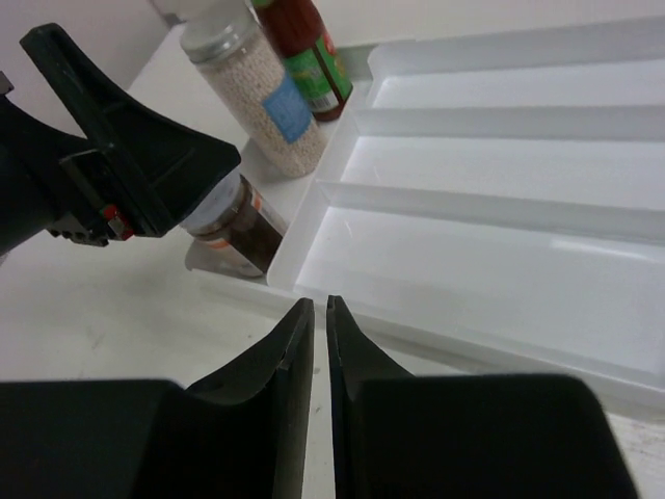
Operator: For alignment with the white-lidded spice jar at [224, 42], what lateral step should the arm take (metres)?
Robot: 0.070 to the left
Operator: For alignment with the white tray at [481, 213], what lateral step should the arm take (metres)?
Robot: 0.113 to the right
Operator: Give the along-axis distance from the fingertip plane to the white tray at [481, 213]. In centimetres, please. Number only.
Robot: 13.1
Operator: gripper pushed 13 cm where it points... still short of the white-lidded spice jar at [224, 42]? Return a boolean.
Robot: true
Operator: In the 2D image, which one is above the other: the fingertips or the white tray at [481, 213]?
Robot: the white tray at [481, 213]
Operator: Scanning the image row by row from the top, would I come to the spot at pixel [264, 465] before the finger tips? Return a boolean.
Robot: false
